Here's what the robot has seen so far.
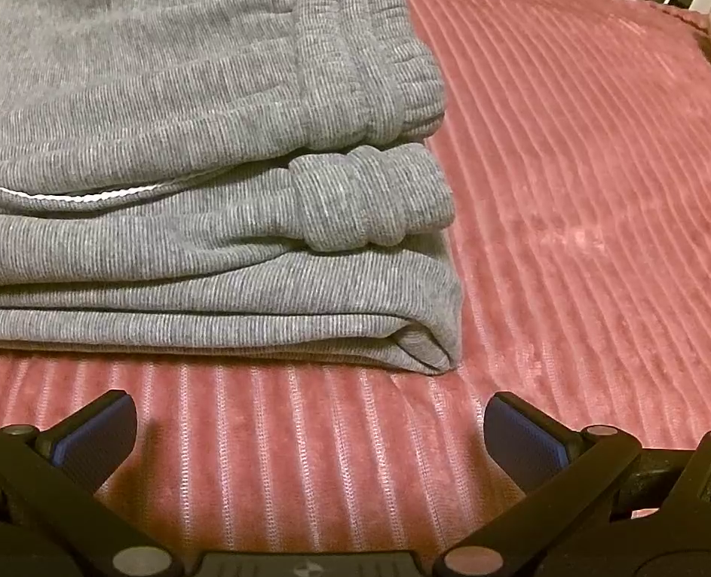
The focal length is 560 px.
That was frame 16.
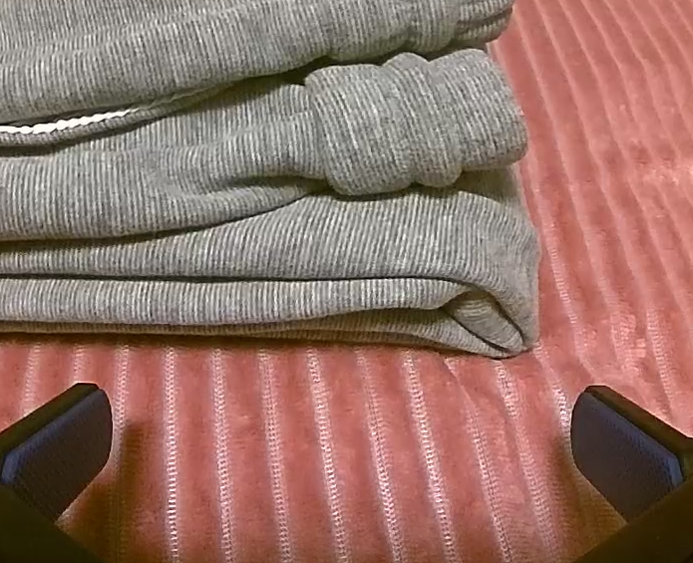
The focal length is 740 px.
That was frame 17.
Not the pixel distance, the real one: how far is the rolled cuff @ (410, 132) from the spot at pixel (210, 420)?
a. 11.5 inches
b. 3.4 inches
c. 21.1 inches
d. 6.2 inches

b

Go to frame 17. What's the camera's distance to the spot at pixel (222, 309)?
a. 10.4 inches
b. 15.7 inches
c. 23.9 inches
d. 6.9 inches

d

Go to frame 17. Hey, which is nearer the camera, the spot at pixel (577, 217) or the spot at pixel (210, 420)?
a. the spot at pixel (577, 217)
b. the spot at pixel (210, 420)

b

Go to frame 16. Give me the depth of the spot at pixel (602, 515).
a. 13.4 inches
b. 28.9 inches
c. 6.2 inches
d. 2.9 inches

d

